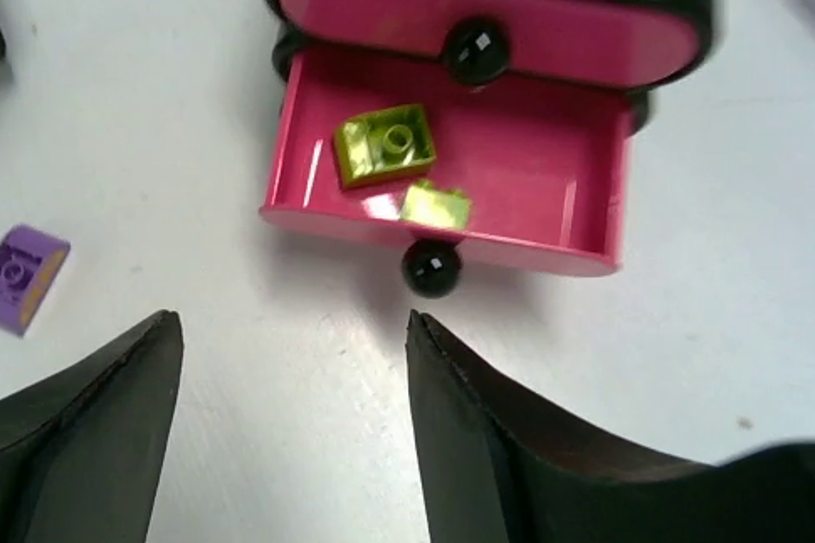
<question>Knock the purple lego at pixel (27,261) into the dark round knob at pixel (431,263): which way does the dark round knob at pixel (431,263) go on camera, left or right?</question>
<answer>right</answer>
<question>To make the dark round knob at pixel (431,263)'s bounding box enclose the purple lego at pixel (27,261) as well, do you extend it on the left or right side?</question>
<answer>left</answer>
